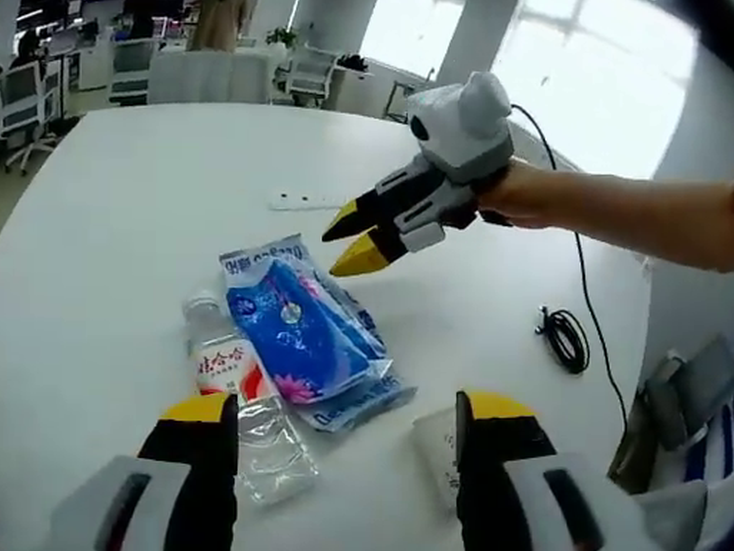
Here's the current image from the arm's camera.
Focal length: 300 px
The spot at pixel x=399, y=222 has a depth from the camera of 234 mm.
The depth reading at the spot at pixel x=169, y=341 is 221 mm.
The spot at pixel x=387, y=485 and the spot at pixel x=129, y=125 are 824 mm apart.
